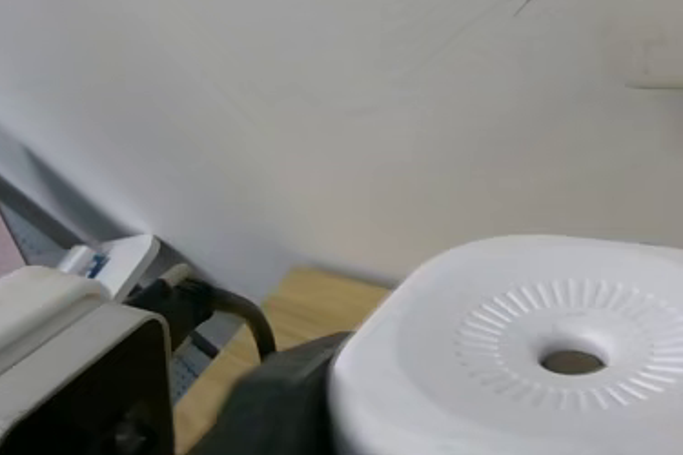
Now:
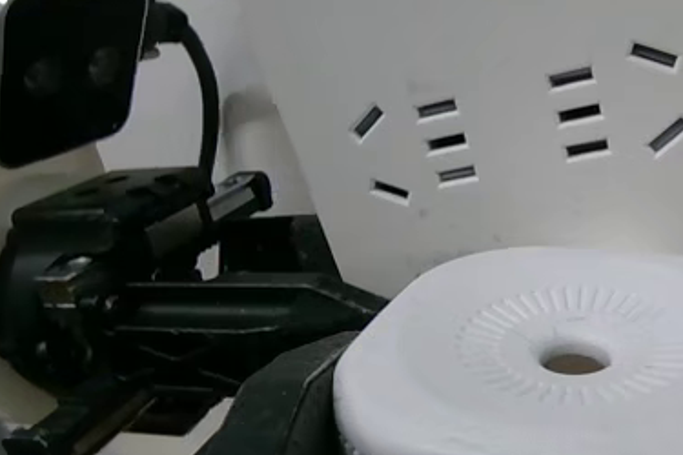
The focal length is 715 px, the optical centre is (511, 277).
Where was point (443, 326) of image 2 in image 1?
moved
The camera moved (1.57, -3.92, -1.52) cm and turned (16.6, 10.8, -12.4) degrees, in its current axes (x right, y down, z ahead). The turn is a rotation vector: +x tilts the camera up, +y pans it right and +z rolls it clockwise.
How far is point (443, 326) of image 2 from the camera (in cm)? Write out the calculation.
In image 1: it moved, so can't triangulate
Estimated depth ≈ 9.6 cm
